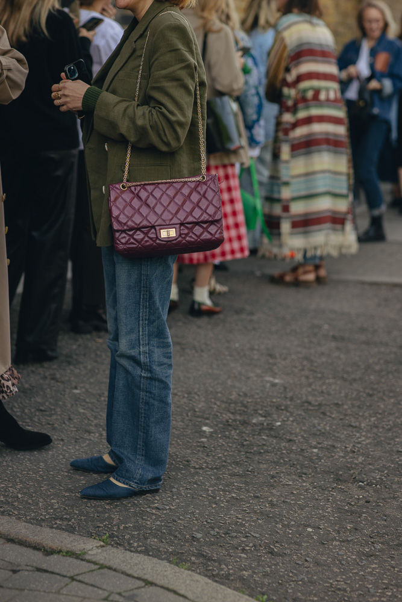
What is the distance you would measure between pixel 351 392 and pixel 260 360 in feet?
2.22

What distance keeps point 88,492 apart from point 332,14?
1031 cm

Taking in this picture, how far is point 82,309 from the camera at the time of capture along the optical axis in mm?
4949

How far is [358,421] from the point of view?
368 cm

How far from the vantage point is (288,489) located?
2943 millimetres

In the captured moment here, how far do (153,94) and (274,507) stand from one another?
1.53 metres

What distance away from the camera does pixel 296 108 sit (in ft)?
19.9

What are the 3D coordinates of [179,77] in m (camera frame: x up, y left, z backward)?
(0.74, 0.07, -2.50)

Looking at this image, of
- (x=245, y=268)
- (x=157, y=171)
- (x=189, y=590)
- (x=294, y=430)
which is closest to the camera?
(x=189, y=590)

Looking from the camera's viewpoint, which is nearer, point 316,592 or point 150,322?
point 316,592

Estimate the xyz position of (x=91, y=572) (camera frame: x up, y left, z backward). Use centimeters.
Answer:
(-80, 32, -224)

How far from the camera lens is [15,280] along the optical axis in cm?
419

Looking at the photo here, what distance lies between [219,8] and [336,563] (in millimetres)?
3973

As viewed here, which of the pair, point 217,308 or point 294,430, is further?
point 217,308

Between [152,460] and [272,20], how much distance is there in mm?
5492

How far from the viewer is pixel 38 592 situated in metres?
2.13

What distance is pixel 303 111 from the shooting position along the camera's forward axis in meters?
6.04

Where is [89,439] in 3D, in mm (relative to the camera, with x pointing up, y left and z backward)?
(-612, 493, -3352)

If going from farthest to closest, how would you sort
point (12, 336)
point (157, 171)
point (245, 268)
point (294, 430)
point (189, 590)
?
point (245, 268) → point (12, 336) → point (294, 430) → point (157, 171) → point (189, 590)

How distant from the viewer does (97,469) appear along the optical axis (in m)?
2.99

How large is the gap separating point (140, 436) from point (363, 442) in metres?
1.15

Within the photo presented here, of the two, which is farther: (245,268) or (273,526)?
(245,268)

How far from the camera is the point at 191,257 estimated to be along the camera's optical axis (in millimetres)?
5250
